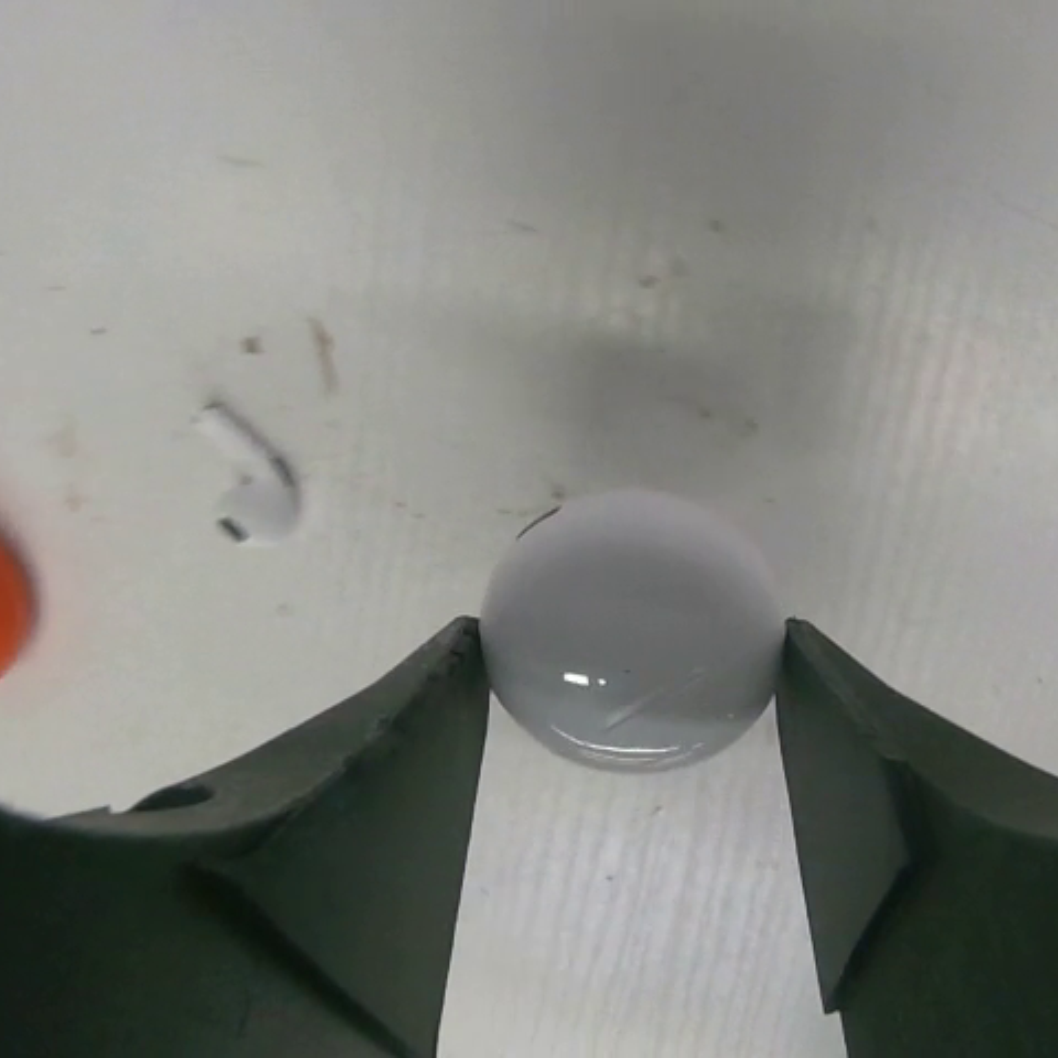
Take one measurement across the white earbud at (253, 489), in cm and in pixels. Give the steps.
Real size ≈ 2.9 cm
Endpoints: (237, 416), (265, 543)
Size in pixels = √((265 − 237)² + (543 − 416)²) = 130 px
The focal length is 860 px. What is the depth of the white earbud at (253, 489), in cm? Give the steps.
Distance = focal length × real size / size in pixels = 860 × 2.9 / 130 = 19.2 cm
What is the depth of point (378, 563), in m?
0.20
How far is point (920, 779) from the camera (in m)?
0.08
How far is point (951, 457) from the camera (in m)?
0.17
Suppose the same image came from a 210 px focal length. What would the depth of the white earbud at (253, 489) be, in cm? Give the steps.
Distance = focal length × real size / size in pixels = 210 × 2.9 / 130 = 4.7 cm
